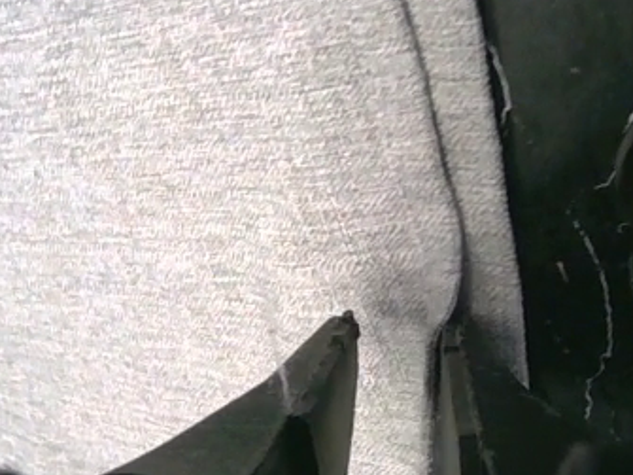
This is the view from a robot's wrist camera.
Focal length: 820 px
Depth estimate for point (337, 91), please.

13.6 cm

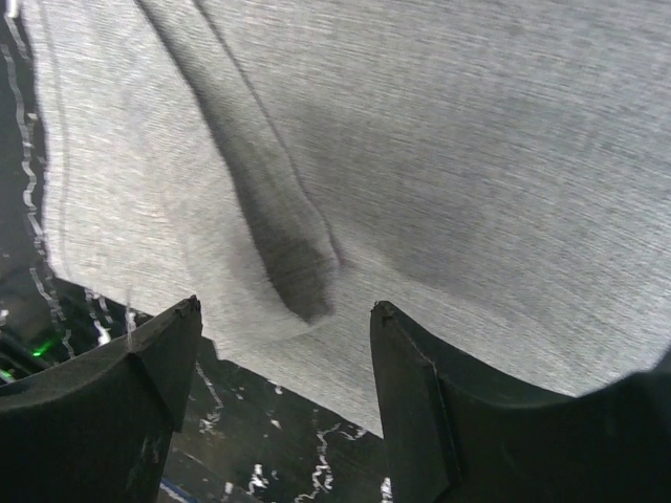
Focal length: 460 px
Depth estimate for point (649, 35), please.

11.0 cm

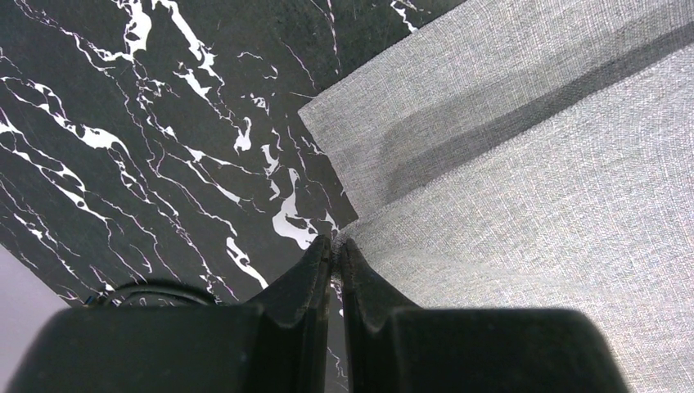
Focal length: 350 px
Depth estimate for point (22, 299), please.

31.2 cm

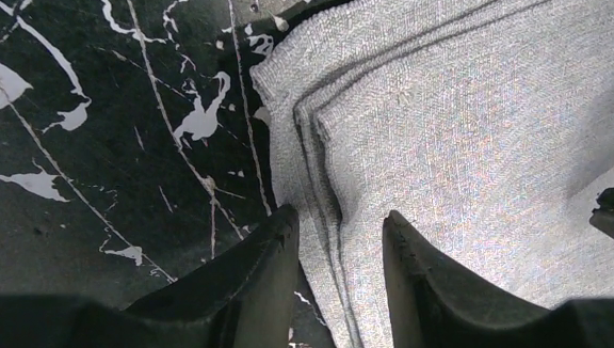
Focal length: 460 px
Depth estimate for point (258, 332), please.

8.2 cm

